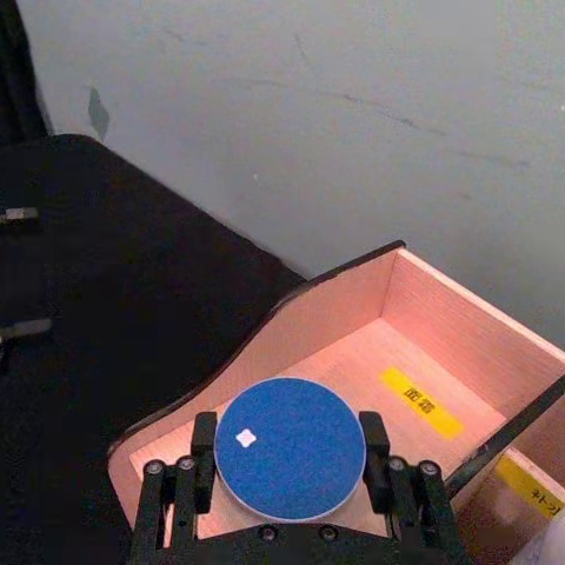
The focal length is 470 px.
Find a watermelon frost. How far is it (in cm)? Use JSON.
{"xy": [281, 465], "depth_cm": 14.4}
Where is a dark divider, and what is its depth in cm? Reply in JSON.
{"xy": [511, 425], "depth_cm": 18.4}
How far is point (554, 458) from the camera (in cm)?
22.6
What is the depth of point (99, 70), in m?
0.605
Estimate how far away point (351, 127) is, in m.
0.343
